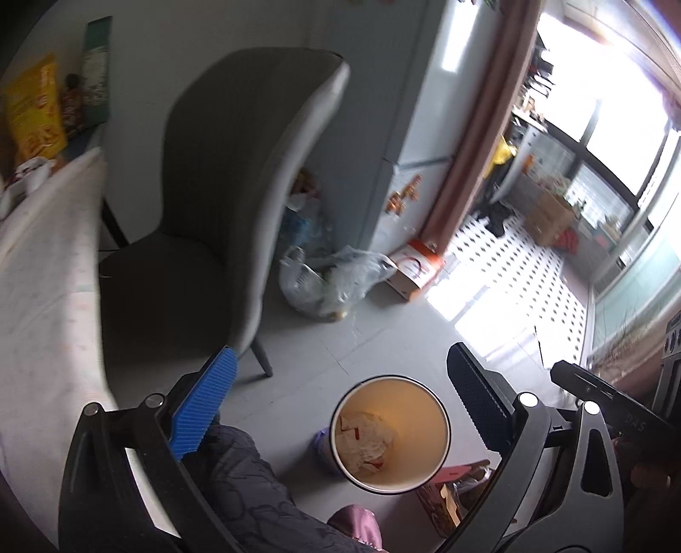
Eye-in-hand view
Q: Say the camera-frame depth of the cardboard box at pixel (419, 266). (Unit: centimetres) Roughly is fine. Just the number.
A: 116
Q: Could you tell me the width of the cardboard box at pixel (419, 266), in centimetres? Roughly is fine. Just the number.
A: 22
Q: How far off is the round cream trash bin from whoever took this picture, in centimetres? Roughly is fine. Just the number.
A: 51
